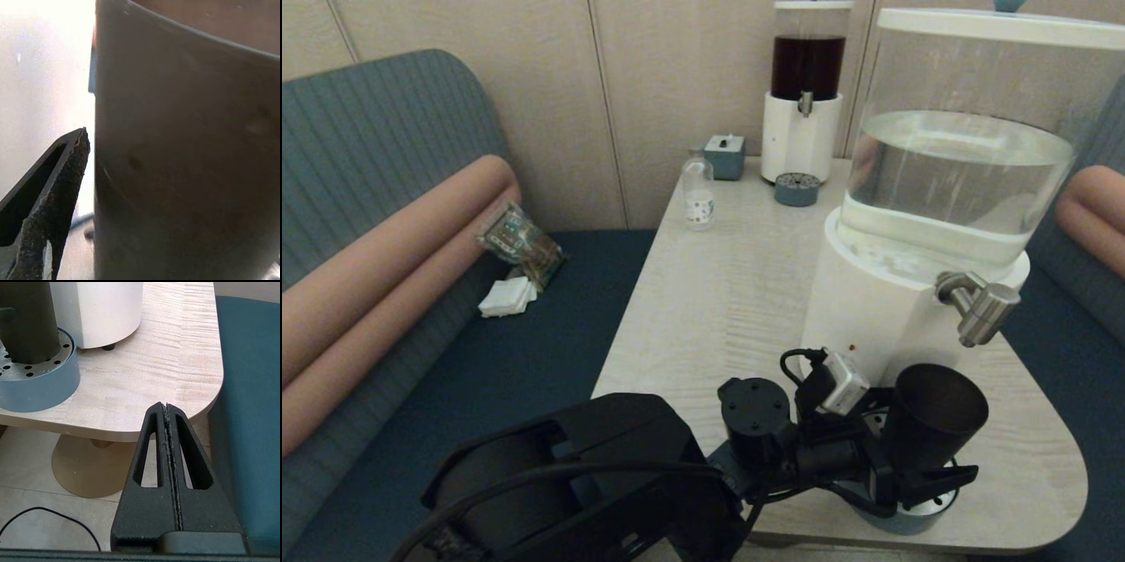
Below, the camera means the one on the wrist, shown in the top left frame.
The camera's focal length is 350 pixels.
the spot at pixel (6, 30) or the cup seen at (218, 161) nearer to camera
the cup seen at (218, 161)
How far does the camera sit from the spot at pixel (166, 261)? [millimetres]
105 mm
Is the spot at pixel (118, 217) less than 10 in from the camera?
yep
